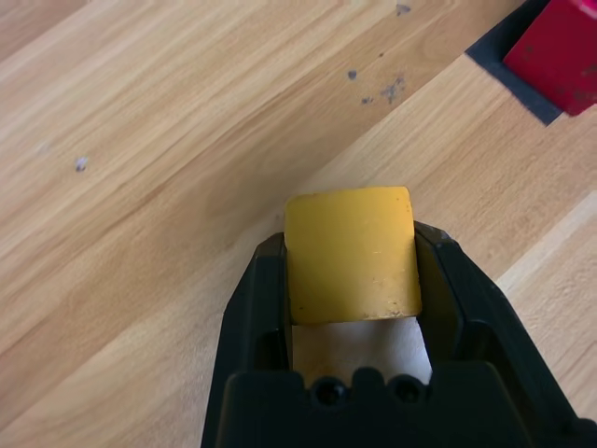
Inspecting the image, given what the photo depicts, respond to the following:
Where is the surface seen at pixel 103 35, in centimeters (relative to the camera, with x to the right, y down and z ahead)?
(-9.5, -9.1, 17.7)

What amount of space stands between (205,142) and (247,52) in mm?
49

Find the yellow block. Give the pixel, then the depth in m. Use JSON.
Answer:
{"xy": [353, 256], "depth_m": 0.108}

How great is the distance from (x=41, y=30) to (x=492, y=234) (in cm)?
22.9

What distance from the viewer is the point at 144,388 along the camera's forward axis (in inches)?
5.61

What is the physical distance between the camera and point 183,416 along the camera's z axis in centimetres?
14.0

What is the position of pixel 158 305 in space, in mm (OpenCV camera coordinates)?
(-57, 33, 149)

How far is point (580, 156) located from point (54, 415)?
239mm

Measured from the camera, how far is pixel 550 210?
0.503ft

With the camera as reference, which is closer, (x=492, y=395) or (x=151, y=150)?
(x=492, y=395)

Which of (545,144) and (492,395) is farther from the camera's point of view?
(545,144)

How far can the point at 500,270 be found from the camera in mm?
148

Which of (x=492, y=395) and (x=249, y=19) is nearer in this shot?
(x=492, y=395)

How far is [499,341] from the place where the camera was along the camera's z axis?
7.6 cm

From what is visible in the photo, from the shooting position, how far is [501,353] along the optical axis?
7.5 centimetres

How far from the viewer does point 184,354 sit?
0.145 m

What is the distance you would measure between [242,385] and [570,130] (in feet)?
0.574

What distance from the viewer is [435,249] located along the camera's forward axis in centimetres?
10.1
